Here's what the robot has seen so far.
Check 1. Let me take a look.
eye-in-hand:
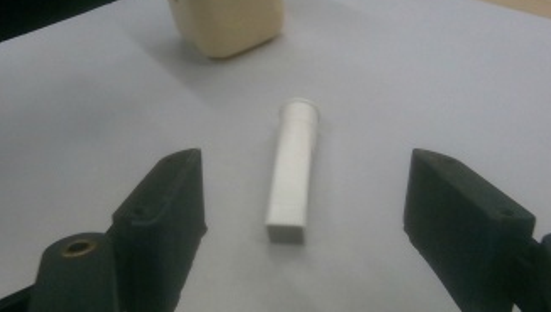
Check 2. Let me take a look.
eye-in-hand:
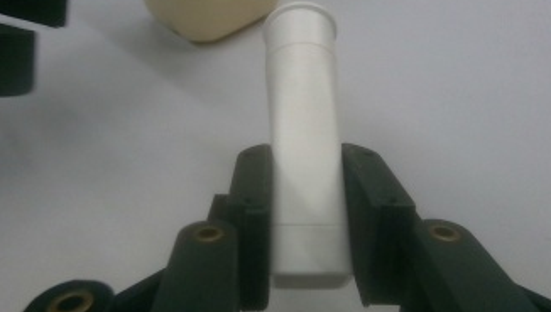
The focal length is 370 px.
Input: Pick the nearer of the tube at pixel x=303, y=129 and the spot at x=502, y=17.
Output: the tube at pixel x=303, y=129
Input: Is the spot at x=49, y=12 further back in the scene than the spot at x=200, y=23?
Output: no
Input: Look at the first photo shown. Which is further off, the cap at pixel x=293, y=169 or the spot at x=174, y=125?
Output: the spot at x=174, y=125
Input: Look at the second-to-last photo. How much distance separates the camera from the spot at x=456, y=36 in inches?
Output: approximately 12.1 inches
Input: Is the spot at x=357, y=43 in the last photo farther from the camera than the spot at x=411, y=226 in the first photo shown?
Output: yes
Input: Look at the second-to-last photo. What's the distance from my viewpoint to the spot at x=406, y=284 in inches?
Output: approximately 6.5 inches
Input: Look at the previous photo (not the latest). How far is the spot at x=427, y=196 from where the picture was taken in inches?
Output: approximately 3.5 inches
